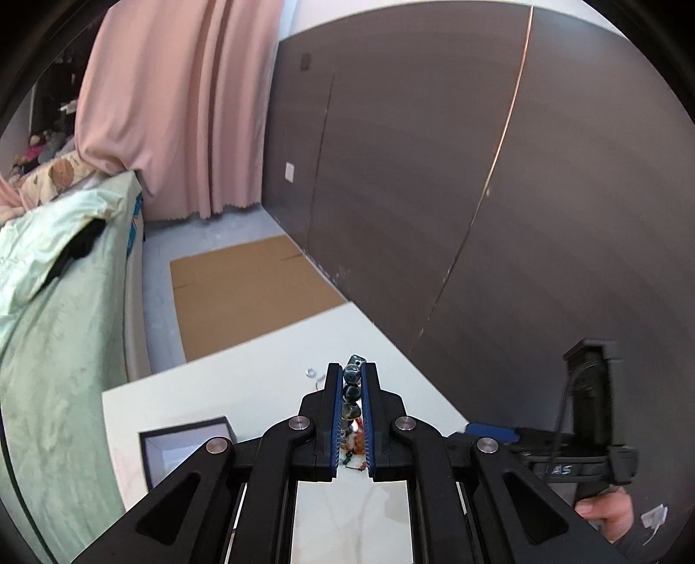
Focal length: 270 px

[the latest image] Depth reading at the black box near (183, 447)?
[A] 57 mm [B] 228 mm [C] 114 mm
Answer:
B
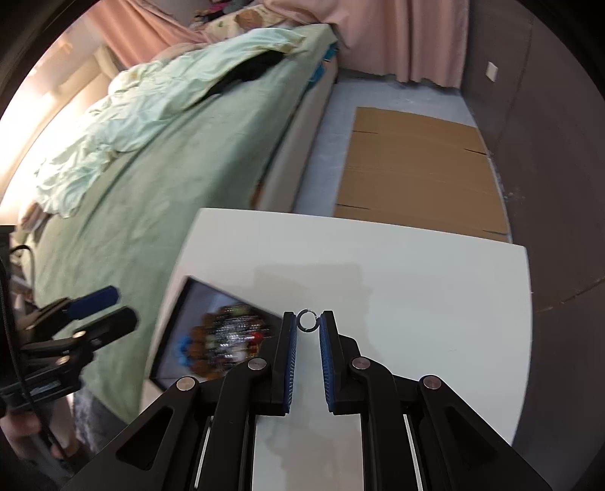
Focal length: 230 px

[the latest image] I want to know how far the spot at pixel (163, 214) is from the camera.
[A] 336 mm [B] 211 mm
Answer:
A
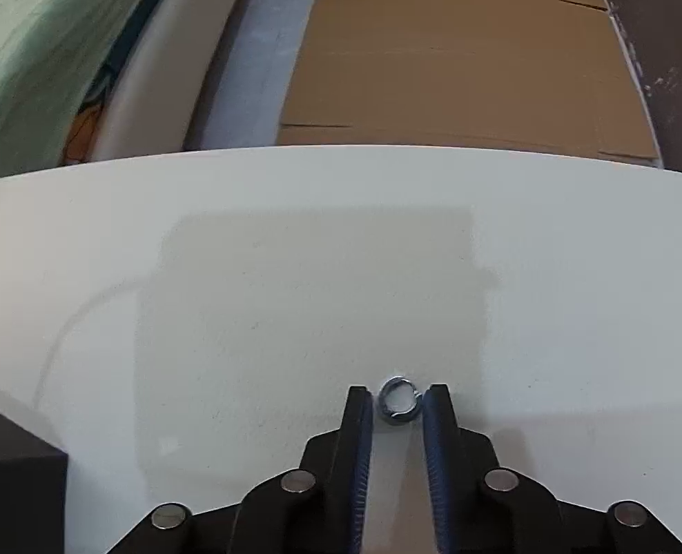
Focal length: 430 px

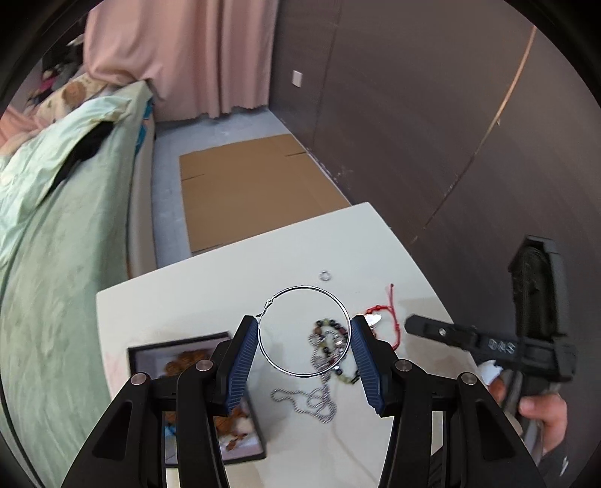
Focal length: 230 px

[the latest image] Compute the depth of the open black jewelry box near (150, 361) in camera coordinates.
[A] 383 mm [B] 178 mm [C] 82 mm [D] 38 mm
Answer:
B
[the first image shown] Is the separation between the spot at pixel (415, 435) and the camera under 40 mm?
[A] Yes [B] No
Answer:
B
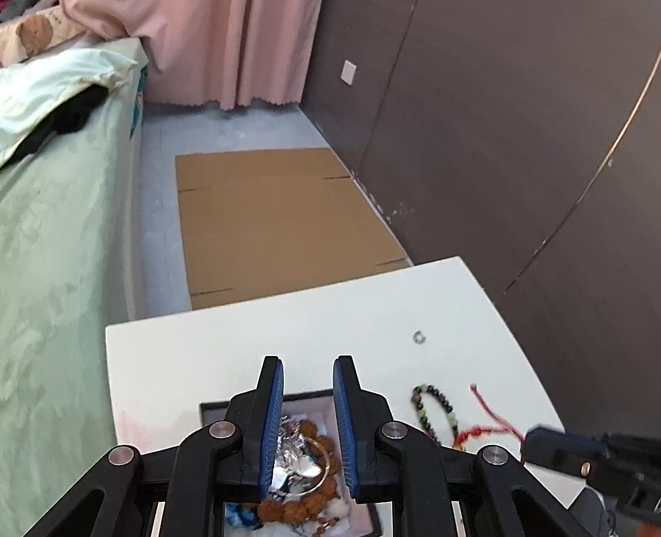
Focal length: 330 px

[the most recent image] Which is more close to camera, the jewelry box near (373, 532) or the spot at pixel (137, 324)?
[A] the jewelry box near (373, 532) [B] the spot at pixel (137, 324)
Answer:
A
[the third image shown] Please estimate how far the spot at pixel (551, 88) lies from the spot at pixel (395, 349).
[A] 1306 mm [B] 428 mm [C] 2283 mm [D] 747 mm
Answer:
D
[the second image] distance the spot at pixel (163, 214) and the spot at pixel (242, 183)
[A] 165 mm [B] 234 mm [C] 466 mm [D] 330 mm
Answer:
A
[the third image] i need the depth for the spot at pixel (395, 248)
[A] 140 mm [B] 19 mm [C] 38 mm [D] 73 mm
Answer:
A
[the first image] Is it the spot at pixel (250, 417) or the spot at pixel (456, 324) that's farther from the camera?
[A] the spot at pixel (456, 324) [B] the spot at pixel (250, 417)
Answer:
A
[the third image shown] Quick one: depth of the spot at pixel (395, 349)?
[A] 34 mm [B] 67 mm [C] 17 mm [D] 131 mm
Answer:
D
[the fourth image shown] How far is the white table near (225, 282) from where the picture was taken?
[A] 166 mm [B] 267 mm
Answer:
B
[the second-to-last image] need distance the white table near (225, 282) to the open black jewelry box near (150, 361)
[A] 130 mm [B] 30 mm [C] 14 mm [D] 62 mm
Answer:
A
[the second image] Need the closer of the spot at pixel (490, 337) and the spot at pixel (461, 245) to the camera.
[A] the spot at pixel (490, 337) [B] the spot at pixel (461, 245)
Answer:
A
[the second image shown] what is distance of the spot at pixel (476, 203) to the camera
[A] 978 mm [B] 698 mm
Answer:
B
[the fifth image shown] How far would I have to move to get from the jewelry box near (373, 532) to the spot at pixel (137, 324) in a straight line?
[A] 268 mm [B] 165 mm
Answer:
A
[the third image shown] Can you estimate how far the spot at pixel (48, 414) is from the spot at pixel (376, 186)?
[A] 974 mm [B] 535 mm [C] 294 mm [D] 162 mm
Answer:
D
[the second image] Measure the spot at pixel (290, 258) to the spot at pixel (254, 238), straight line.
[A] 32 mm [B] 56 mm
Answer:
B
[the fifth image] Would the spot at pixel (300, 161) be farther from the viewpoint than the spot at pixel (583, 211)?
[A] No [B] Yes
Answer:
B
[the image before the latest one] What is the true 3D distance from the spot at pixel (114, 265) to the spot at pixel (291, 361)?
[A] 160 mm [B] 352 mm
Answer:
B
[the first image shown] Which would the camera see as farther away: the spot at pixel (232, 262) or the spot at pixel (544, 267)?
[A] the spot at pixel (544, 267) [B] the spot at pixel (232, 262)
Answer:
B
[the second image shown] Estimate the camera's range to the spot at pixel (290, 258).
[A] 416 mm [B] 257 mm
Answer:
B
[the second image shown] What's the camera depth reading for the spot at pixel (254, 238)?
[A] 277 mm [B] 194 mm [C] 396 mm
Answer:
A
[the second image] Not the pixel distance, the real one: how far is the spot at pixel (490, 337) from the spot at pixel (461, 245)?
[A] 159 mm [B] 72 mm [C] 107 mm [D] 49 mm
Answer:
C
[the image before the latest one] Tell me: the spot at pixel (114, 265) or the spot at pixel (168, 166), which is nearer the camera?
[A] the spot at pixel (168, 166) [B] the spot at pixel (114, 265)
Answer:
B
